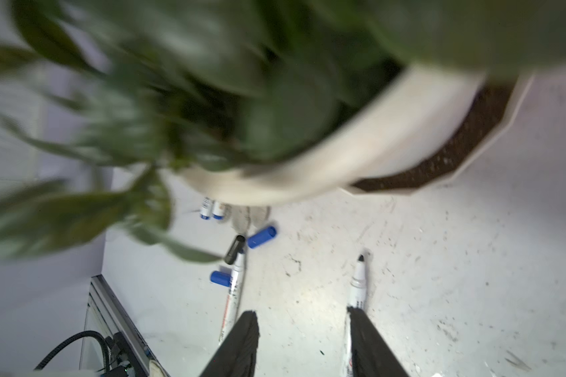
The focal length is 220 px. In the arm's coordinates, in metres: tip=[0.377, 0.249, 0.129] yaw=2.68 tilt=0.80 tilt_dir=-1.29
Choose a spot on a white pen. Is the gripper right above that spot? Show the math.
White pen: pixel (358, 281)
Going straight down, the gripper lands at: (374, 268)
Offset right in the image: about -0.014 m
Offset up in the image: about -0.012 m
Image right, in the arm's axes = (cos(yaw), sin(yaw)) = (cos(2.68), sin(2.68)) = (-0.895, 0.445)
Image up, in the arm's axes = (-sin(yaw), cos(yaw)) = (-0.445, -0.895)
Move = offset right * image right + offset up * image up = -0.014 * (-0.895, 0.445) + (-0.012) * (-0.445, -0.895) = (0.018, 0.005) m
New position = tip + move = (0.377, 0.249) + (0.018, 0.005) = (0.395, 0.254) m
Distance to move = sqrt(0.018^2 + 0.005^2) = 0.019 m
Lined up (within 0.02 m)? 0.019 < 0.02, so yes
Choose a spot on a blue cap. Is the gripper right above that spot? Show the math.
Blue cap: pixel (265, 234)
Going straight down, the gripper lands at: (374, 268)
Offset right in the image: about -0.114 m
Offset up in the image: about 0.021 m
Image right, in the arm's axes = (cos(yaw), sin(yaw)) = (cos(2.68), sin(2.68)) = (-0.895, 0.445)
Image up, in the arm's axes = (-sin(yaw), cos(yaw)) = (-0.445, -0.895)
Move = offset right * image right + offset up * image up = -0.114 * (-0.895, 0.445) + 0.021 * (-0.445, -0.895) = (0.093, -0.070) m
New position = tip + move = (0.377, 0.249) + (0.093, -0.070) = (0.470, 0.179) m
Distance to move = sqrt(0.093^2 + (-0.070)^2) = 0.116 m
Lined up (within 0.02 m)? 0.116 >= 0.02, so no
